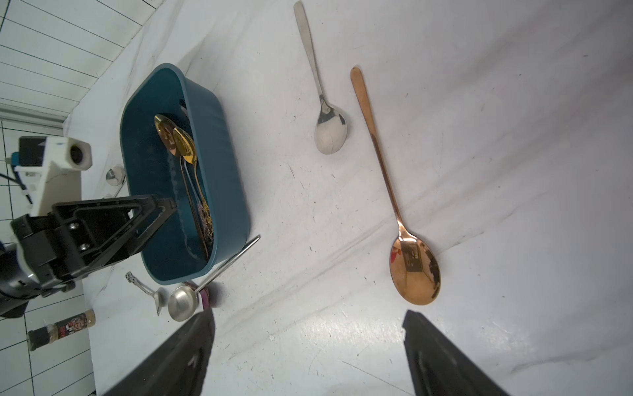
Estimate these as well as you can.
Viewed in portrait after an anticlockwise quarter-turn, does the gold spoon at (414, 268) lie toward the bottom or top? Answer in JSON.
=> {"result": "top"}
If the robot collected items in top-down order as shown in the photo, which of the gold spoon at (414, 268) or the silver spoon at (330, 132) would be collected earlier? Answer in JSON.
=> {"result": "the silver spoon"}
